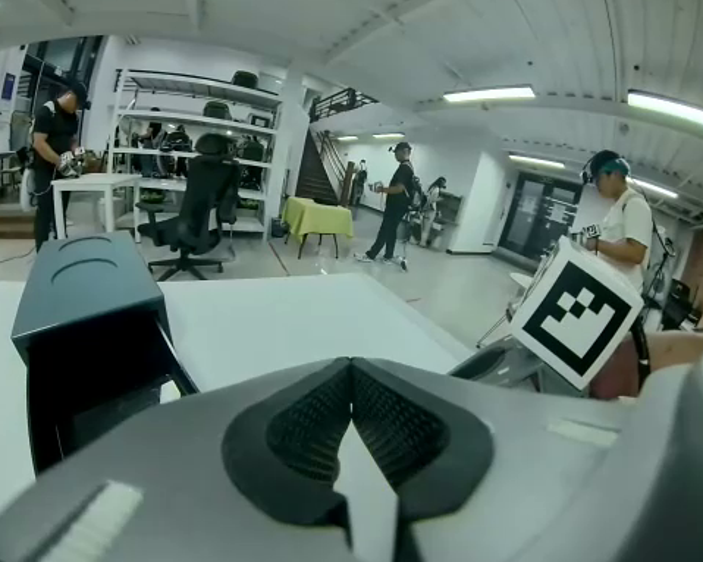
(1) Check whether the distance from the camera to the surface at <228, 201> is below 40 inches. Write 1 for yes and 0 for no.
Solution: 0
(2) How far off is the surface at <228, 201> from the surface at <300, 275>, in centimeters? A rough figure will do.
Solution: Around 101 centimeters.
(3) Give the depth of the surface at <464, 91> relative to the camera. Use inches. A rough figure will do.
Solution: Maybe 78 inches.
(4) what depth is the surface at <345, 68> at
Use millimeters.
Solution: About 2557 millimeters.
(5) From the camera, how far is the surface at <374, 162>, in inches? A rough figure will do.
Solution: Roughly 206 inches.
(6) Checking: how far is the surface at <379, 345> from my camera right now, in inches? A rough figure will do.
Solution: The depth is 12 inches.
